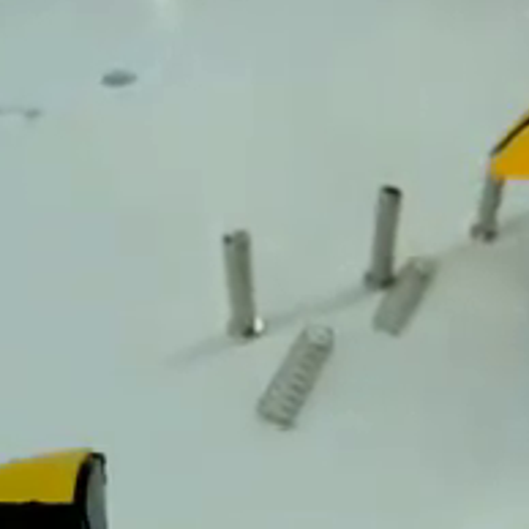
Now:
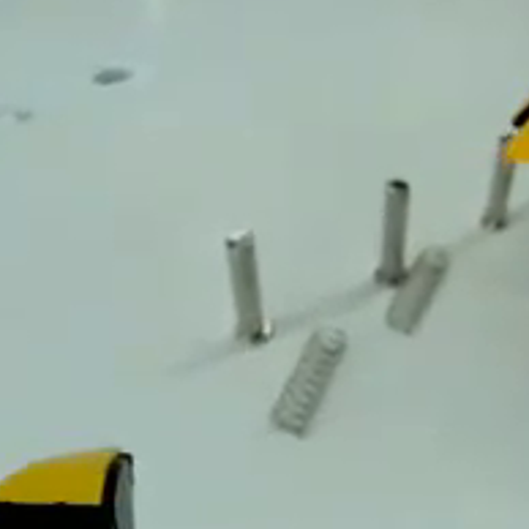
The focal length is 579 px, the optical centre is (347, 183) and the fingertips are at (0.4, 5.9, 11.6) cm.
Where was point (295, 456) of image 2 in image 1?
[282, 450]
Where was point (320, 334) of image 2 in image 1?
[309, 331]
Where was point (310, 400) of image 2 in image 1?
[298, 394]
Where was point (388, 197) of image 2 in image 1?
[381, 203]
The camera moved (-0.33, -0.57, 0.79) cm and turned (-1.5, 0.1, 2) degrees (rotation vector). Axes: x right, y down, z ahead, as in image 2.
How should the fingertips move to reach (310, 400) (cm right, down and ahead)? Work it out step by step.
In image 1: (298, 394)
Lens distortion: noticeable, but triangulation still works here
With the camera's turn undone = (298, 394) rotated by (1.5, -0.1, -2) degrees = (304, 379)
Shift in y = 379 - 400 = -21 px
Pixels from centre = 379 - 183 = 196 px
Depth = (focal length · move down - pixels from centre · move ahead) / shift = (579 · (-0.57) - 196 · 0.79) / (-21) = (-330.03 - 154.84) / (-21) = -484.87 / (-21) = 23.1 cm
Right of the camera ≈ -1.6 cm
Down from the camera ≈ 9.1 cm
From the fingertips = (right, down, depth) - fingertips = (-1.6, 9.1, 23.1) - (0.4, 5.9, 11.6) = (-2.0, 3.2, 11.5) cm
Is that point where the fingertips would close? no
